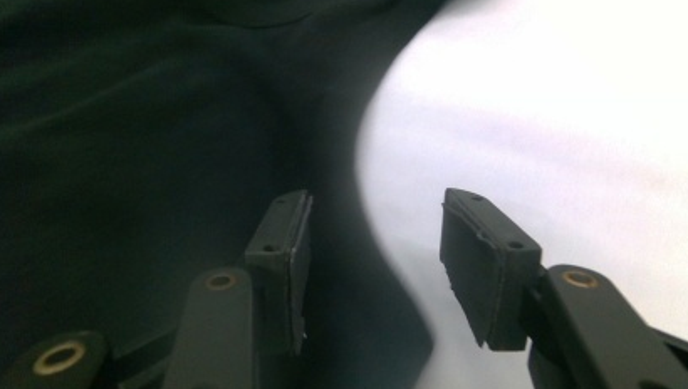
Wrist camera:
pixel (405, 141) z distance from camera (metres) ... 0.158
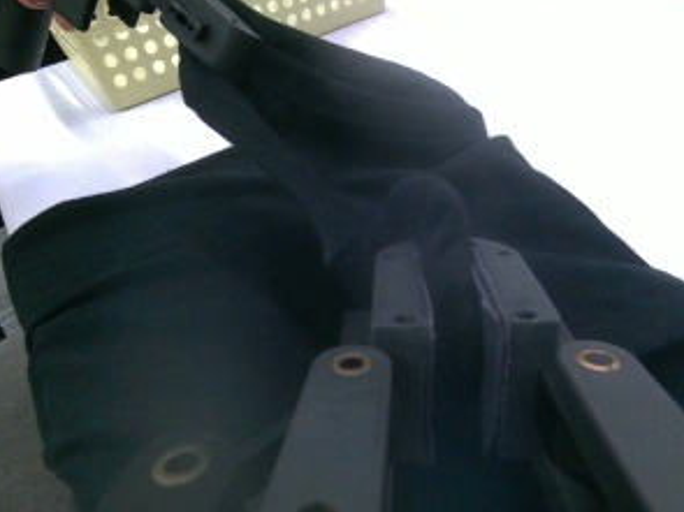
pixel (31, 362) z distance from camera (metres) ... 0.232
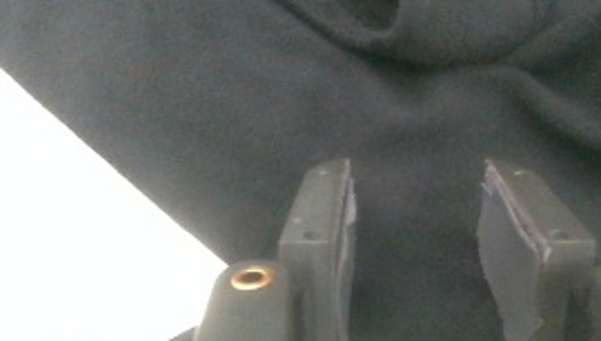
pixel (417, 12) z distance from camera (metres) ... 0.120
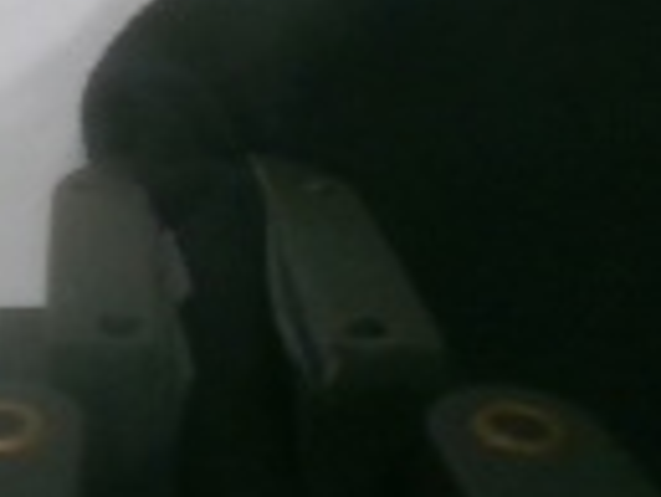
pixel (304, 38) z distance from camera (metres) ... 0.108
